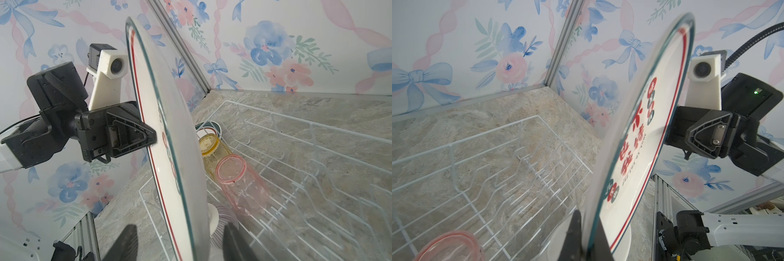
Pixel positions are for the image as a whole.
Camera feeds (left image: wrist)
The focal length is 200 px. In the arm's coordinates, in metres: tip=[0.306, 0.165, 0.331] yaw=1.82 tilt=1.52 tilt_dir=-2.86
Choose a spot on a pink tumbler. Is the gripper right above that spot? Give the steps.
Pink tumbler: at (237, 181)
Spot straight below the gripper: (182, 240)
Offset right in the picture ~ -0.006 m, after correcting for the viewing angle (in raw pixels, the point is right of the landing spot)
Offset up in the picture ~ 0.214 m
Picture right, in the arm's axes = (cos(yaw), sin(yaw)) = (cos(1.82), sin(1.82)) = (-0.247, 0.969)
Picture up, in the arm's axes = (-sin(yaw), cos(yaw)) = (-0.969, -0.247)
Move = offset right * picture right + offset up * picture up = -0.006 * (-0.247, 0.969) + 0.214 * (-0.969, -0.247) = (-0.206, -0.059) m
New position = tip + move = (0.306, 0.165) + (-0.206, -0.059) = (0.100, 0.106) m
Distance to move = sqrt((-0.206)**2 + (-0.059)**2) = 0.214 m
Lined up (within 0.02 m)? 0.214 >= 0.02, so no
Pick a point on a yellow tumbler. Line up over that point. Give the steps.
Yellow tumbler: at (210, 145)
Spot straight below the gripper: (182, 240)
Offset right in the picture ~ -0.037 m, after correcting for the viewing angle (in raw pixels, the point is right of the landing spot)
Offset up in the picture ~ 0.327 m
Picture right, in the arm's axes = (cos(yaw), sin(yaw)) = (cos(1.82), sin(1.82)) = (-0.247, 0.969)
Picture up, in the arm's axes = (-sin(yaw), cos(yaw)) = (-0.969, -0.247)
Move = offset right * picture right + offset up * picture up = -0.037 * (-0.247, 0.969) + 0.327 * (-0.969, -0.247) = (-0.308, -0.117) m
New position = tip + move = (0.306, 0.165) + (-0.308, -0.117) = (-0.002, 0.048) m
Distance to move = sqrt((-0.308)**2 + (-0.117)**2) = 0.329 m
Lined up to begin with (within 0.02 m)? 0.329 >= 0.02, so no
